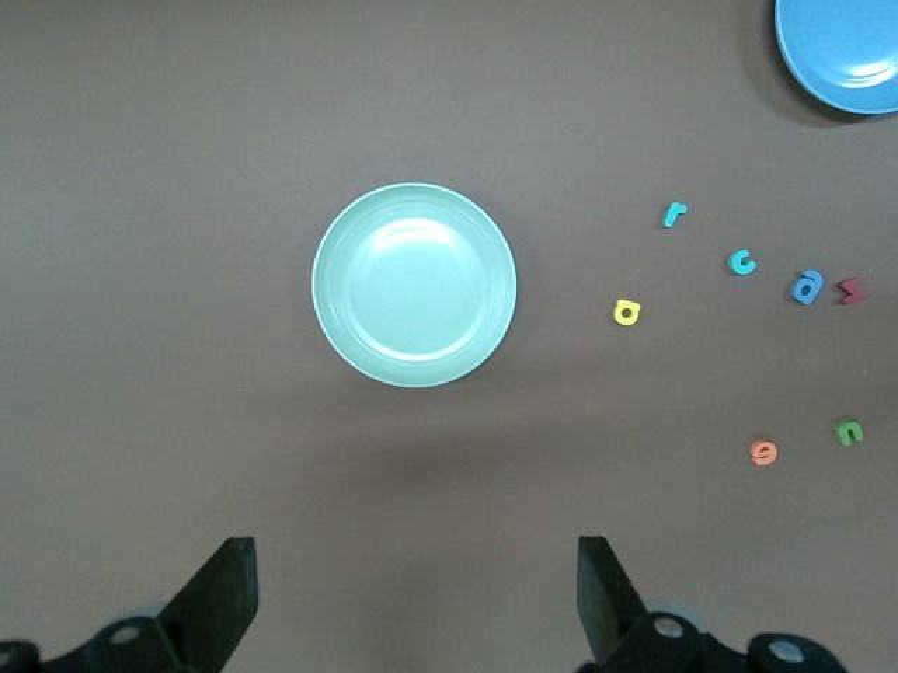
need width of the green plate 7.8 in
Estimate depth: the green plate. 21.4 in
